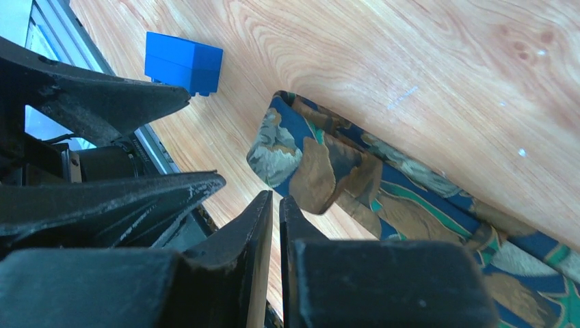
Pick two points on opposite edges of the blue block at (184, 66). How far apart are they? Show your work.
Actual size ≈ 6.9 cm
Edges: (146, 56), (219, 75)
Size in pixels = √((219 − 146)² + (75 − 56)²) = 75 px
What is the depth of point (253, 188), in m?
0.266
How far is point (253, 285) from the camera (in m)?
0.089
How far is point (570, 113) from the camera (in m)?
0.145
